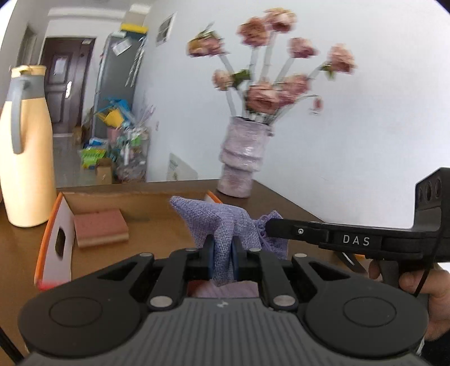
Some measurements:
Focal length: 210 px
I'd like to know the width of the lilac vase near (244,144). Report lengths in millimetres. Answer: 126
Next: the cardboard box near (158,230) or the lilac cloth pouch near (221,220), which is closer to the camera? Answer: lilac cloth pouch
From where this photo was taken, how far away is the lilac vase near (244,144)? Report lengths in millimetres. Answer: 578
